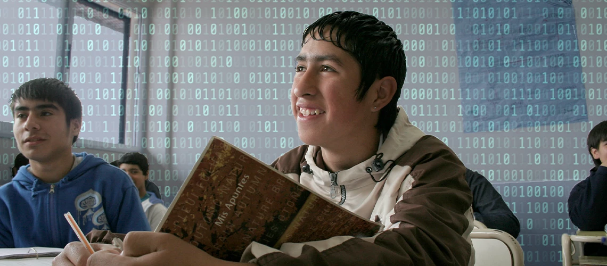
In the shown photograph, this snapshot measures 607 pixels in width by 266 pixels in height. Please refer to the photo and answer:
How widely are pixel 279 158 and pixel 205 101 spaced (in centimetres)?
262

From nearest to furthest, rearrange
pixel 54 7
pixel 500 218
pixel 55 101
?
pixel 55 101 → pixel 500 218 → pixel 54 7

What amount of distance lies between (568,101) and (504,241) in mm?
2115

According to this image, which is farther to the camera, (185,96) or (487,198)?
(185,96)

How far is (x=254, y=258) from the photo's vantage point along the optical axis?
19.6 inches

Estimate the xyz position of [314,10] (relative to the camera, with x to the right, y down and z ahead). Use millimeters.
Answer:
(81, -873, 3275)

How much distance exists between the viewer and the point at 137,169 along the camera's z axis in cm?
288

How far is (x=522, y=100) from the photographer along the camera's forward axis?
278 centimetres

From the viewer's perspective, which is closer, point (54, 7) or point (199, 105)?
point (54, 7)

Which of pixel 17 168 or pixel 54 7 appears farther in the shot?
pixel 54 7

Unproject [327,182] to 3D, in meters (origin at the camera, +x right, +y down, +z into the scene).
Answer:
(0.05, 0.09, 0.88)

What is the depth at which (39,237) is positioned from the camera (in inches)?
55.6

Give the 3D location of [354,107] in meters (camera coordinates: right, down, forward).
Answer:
(0.10, -0.05, 0.86)

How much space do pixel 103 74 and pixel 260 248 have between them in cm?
317

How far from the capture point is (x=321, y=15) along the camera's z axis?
320 cm

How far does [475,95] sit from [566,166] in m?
0.65

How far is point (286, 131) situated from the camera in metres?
3.31

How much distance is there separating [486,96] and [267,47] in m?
1.58

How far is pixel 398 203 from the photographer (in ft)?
2.20

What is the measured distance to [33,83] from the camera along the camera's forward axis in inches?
59.4

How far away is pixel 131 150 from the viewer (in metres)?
3.51

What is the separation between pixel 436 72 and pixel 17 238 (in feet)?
8.01

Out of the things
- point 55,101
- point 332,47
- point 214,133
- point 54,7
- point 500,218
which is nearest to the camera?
point 332,47
